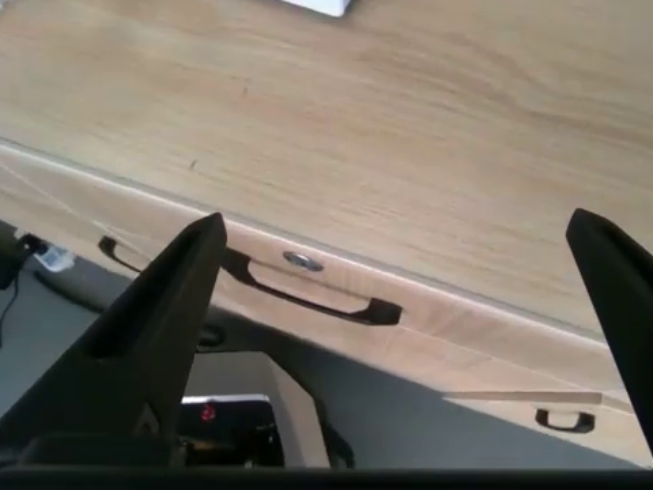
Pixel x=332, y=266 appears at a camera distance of 26.8cm.
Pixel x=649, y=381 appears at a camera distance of 8.2cm.
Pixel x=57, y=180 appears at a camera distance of 30.0cm.
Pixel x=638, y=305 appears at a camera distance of 8.5cm.
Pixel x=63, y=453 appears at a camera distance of 6.1cm.
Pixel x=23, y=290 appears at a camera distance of 115.1cm.
